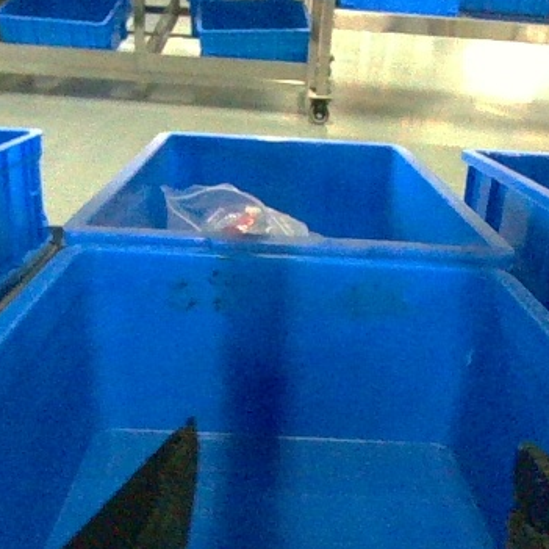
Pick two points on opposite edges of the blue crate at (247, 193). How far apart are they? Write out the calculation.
Actual span: about 34.5 cm
Edges: (107, 185), (467, 206)
Span in pixels = sqrt((467 - 107)^2 + (206 - 185)^2) = 361 px
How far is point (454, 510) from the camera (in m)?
0.455
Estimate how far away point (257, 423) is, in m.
0.509
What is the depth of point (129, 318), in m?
0.471
